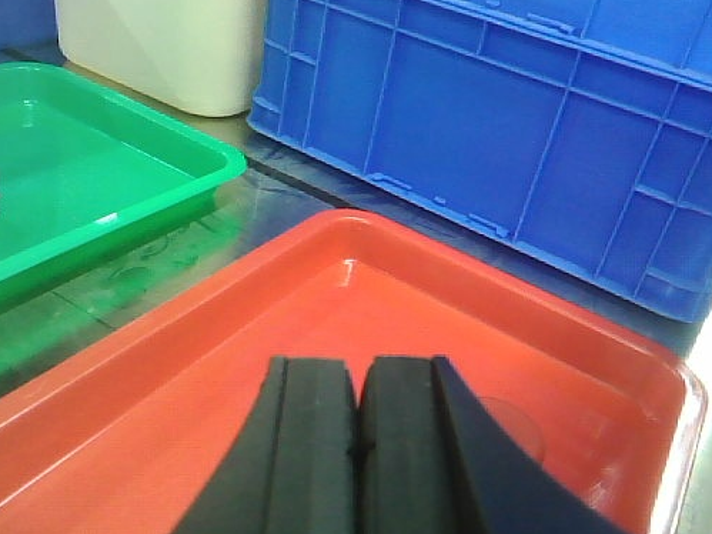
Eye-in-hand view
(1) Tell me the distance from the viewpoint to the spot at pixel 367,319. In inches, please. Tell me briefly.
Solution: Looks like 17.3 in.
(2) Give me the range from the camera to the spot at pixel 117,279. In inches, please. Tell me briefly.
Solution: Approximately 17.1 in.
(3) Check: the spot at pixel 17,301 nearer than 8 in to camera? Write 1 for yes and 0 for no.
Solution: 0
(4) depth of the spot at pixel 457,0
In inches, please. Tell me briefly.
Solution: Depth: 19.1 in.
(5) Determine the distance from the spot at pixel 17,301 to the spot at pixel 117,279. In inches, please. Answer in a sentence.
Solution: They're about 2.3 in apart.
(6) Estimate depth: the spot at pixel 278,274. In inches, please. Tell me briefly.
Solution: Looks like 17.1 in.
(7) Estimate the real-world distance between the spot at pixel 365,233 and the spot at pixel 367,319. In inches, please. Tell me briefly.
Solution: Close to 2.7 in.
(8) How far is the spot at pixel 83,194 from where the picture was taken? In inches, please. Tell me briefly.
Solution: Approximately 19.8 in.
